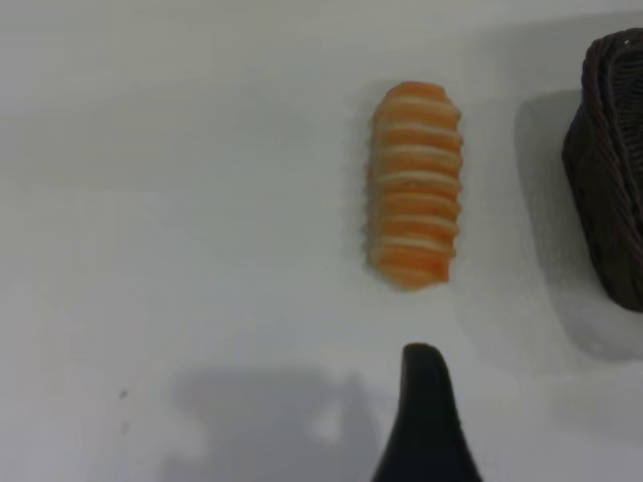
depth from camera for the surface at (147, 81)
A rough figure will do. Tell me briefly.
In camera coordinates, the surface at (147, 81) has a depth of 46 centimeters.
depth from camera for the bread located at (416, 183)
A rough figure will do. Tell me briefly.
In camera coordinates, the bread located at (416, 183) has a depth of 42 centimeters.
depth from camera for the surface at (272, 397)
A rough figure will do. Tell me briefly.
In camera coordinates, the surface at (272, 397) has a depth of 41 centimeters.
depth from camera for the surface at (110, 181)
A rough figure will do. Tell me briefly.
In camera coordinates, the surface at (110, 181) has a depth of 44 centimeters.
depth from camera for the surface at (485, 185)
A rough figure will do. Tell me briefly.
In camera coordinates, the surface at (485, 185) has a depth of 46 centimeters.
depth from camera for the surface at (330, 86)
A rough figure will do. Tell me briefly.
In camera coordinates, the surface at (330, 86) has a depth of 47 centimeters.
